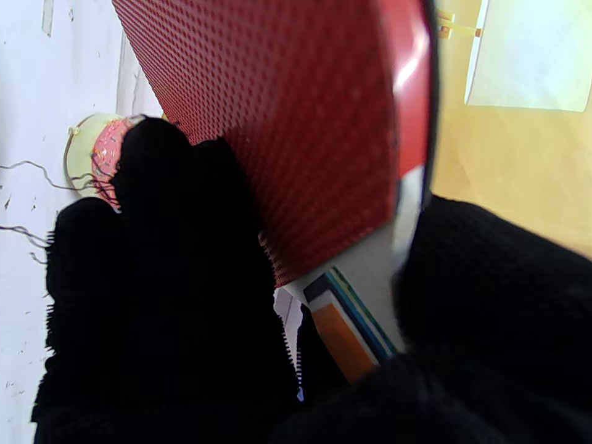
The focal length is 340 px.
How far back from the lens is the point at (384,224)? 6.6 cm.
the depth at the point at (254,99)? 8.0 cm.
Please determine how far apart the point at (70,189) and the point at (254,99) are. 26.2 cm.
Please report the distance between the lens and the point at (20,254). 22.9 cm.
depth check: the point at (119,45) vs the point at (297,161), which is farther The point at (119,45).
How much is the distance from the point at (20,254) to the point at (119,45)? 20.2 cm.
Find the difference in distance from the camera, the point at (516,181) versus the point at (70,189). 23.5 cm.
